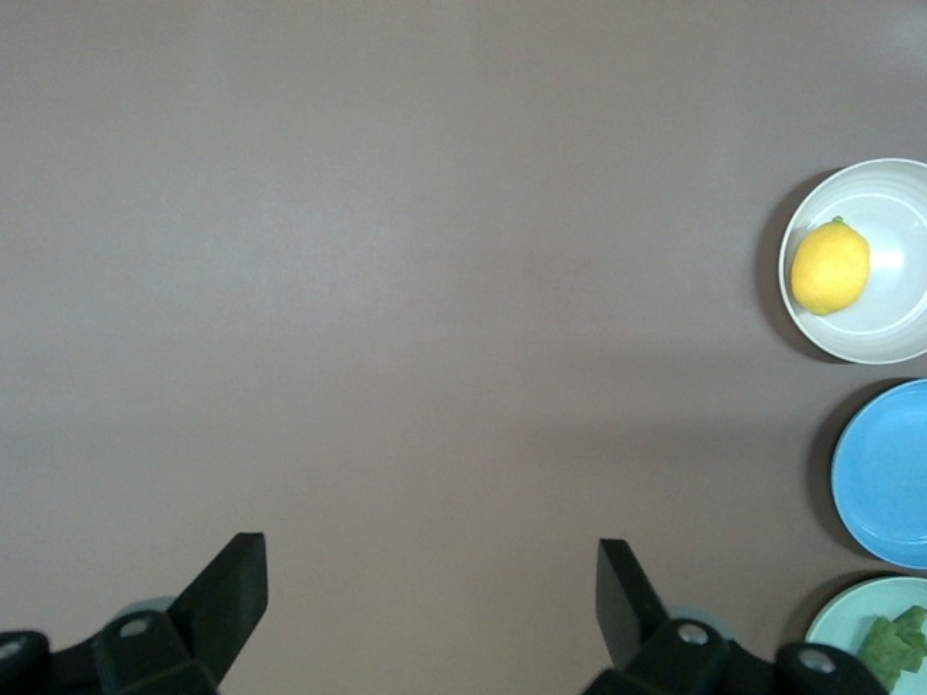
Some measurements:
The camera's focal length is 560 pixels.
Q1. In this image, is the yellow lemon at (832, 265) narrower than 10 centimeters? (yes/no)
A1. yes

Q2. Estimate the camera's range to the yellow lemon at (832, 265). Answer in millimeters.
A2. 501 millimeters

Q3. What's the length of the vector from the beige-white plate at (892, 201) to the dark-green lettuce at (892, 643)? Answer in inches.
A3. 18.1 inches

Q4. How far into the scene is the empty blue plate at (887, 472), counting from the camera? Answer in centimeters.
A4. 57.6 centimeters

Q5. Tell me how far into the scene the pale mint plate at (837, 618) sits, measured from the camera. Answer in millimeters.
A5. 591 millimeters

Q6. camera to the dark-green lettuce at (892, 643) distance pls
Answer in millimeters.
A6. 591 millimeters

